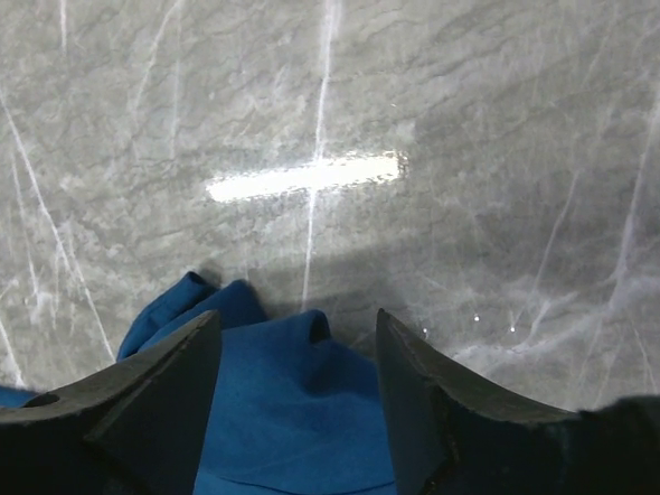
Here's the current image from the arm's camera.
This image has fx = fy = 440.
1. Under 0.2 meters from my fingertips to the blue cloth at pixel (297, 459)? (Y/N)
Y
